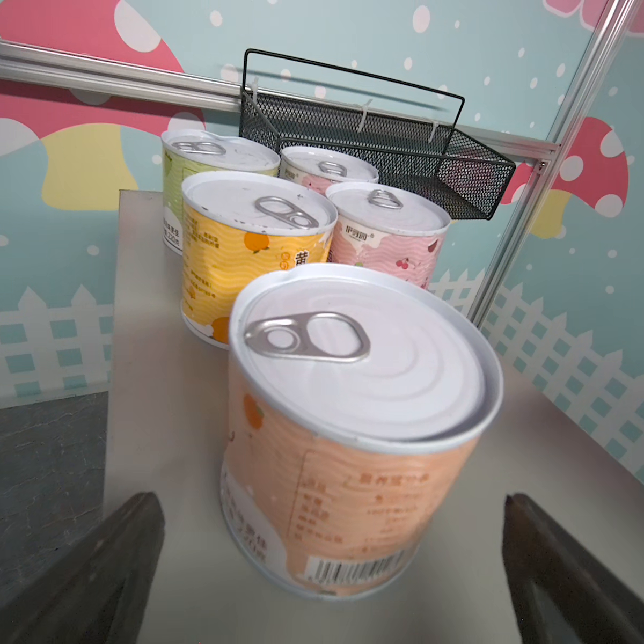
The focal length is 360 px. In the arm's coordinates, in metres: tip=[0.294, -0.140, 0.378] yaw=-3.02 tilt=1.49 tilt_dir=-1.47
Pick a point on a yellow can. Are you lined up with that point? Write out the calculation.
Yellow can: at (258, 224)
Where the gripper would land if lowered straight down: (325, 518)
Gap right in the image ≈ -0.034 m
Gap up in the image ≈ 0.098 m
Image right, in the arm's axes = (cos(yaw), sin(yaw)) = (cos(-3.02), sin(-3.02)) = (-0.993, -0.121)
Image up, in the arm's axes = (-sin(yaw), cos(yaw)) = (0.121, -0.993)
Move = gap right * image right + gap up * image up = -0.034 * (-0.993, -0.121) + 0.098 * (0.121, -0.993) = (0.046, -0.093) m
Target = tip + move = (0.294, -0.140) + (0.046, -0.093) = (0.340, -0.233) m
Length of the move = sqrt(0.046^2 + (-0.093)^2) = 0.104 m
Lined up (within 0.02 m)? 0.104 >= 0.02, so no
